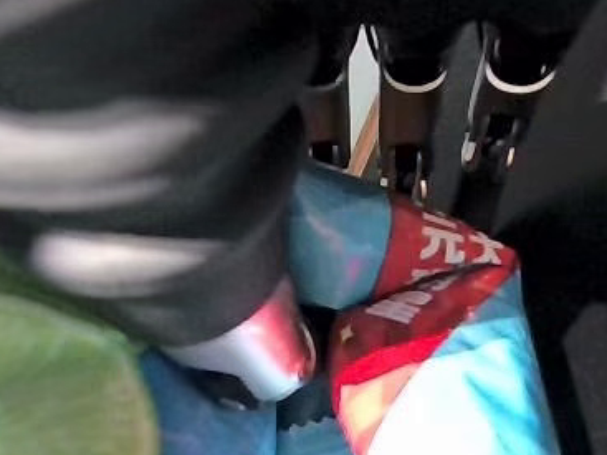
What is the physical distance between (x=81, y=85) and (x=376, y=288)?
0.064 meters

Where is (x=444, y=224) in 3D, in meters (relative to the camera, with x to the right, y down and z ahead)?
(0.027, -0.001, 0.101)

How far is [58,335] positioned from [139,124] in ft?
0.105

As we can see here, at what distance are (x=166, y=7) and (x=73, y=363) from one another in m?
0.042

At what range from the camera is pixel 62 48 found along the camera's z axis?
0.042 meters

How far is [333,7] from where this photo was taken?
7.0 cm

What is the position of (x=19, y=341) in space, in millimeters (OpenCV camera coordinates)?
(-34, 14, 63)

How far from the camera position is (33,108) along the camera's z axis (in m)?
0.045

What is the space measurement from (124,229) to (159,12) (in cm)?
2.1

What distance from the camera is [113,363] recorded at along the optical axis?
0.211ft

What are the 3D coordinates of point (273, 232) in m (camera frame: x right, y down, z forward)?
(-0.004, 0.001, 0.065)

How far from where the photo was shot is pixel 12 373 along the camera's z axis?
0.199 feet

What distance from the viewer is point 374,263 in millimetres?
95

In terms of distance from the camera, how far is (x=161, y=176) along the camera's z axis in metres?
0.049

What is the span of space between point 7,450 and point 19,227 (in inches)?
0.94

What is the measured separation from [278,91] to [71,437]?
0.142 ft

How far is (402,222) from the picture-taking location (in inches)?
3.83

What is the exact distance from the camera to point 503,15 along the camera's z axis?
0.077 meters
